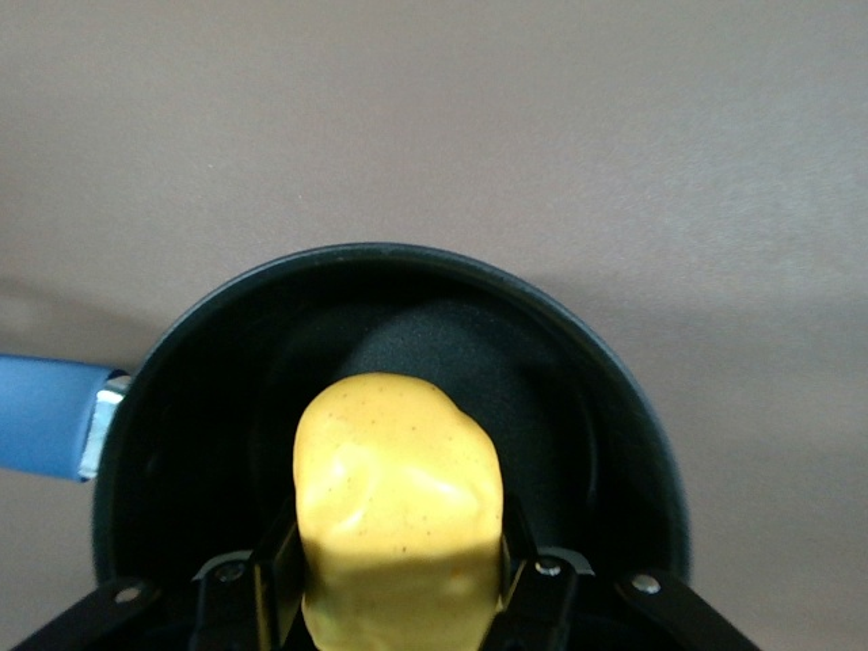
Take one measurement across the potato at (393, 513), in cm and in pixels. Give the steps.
Physical span ~ 5.1 cm
Edges: (297, 519), (501, 507)
Span in pixels = sqrt((501 - 297)**2 + (519 - 507)**2) = 204 px
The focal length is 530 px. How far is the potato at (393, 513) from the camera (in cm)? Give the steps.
Depth = focal length * physical span / span in pixels = 530 * 5.1 / 204 = 13.2 cm
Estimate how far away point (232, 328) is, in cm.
17.3
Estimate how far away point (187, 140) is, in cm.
23.0
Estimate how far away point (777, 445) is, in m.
0.210
